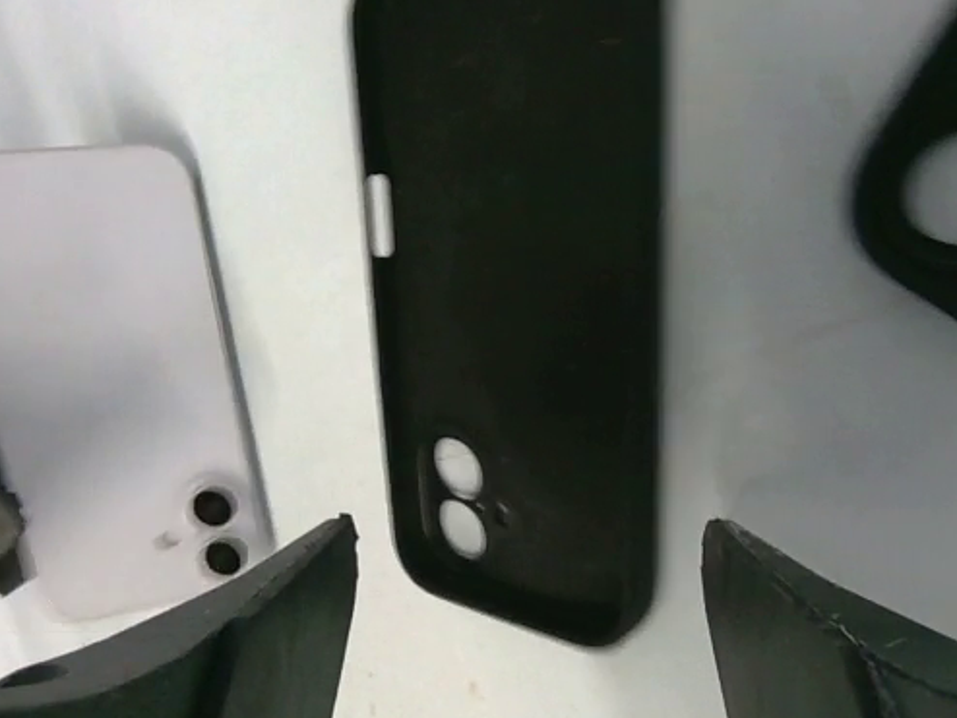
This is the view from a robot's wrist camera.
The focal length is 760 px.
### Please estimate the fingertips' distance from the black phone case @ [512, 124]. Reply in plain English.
Approximately 8.5 centimeters.

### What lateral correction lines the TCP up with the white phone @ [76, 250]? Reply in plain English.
Best guess: 14.3 centimeters to the left.

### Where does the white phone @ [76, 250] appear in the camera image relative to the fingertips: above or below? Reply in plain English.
In the camera image, the white phone @ [76, 250] is above the fingertips.

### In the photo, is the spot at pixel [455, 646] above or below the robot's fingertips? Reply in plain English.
The spot at pixel [455, 646] appears below the robot's fingertips in the photo.

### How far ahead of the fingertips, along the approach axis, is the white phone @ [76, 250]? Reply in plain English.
11.7 centimeters from the fingertips.

